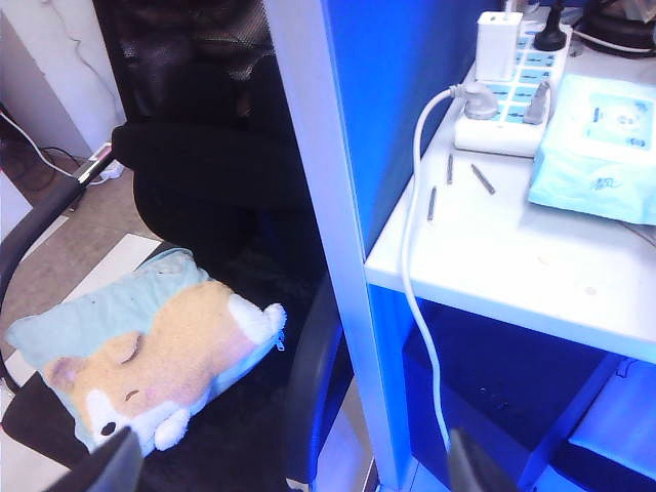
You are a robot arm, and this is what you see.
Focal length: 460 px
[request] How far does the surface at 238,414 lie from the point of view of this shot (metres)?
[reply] Roughly 0.751 metres from the viewpoint.
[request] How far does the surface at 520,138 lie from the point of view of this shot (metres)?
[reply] Roughly 0.497 metres from the viewpoint.
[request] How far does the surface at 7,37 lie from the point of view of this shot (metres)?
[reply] Roughly 1.445 metres from the viewpoint.
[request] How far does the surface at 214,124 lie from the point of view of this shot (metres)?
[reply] Roughly 0.713 metres from the viewpoint.
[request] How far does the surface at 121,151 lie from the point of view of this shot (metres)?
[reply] Roughly 0.746 metres from the viewpoint.
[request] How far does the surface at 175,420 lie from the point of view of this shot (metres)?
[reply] Roughly 0.683 metres from the viewpoint.
